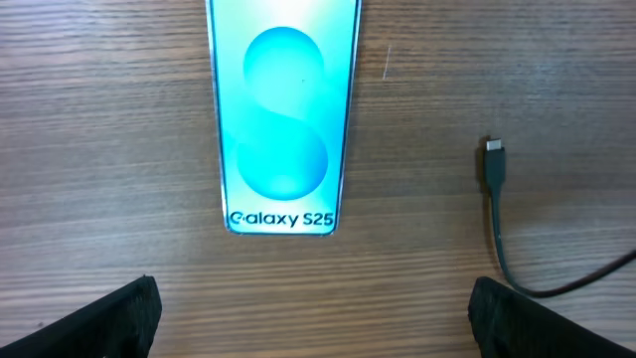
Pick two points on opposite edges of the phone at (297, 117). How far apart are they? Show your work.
Actual size ≈ 7.2 cm
Edge pixels: (217, 117), (347, 117)
Apparent size = 347 - 217 = 130 px
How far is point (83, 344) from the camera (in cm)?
6.5
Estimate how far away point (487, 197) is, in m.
0.220
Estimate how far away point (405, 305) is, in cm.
26.0
